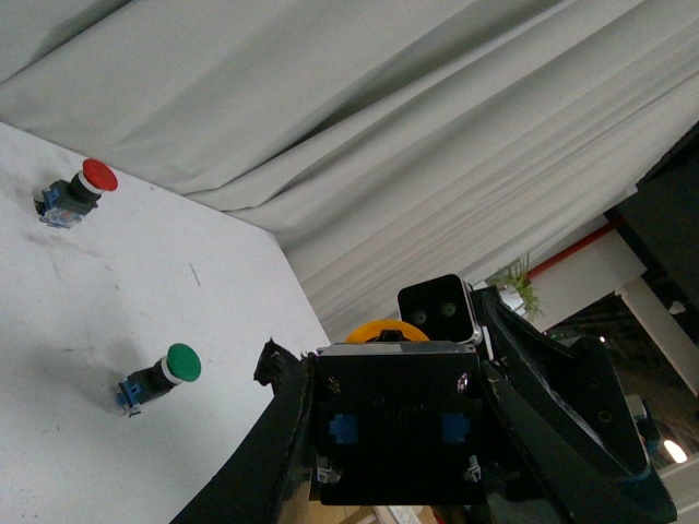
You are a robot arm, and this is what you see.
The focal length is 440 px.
If you covered the half of the photo that doesn't show the cap seen at column 182, row 360, which half would stay visible, right or left?
(A) left (B) right
A
If objects in the photo were listed from top to bottom, which of the red button seen at column 98, row 174 or the cap seen at column 182, row 360 would come earlier?
(A) the red button (B) the cap
A
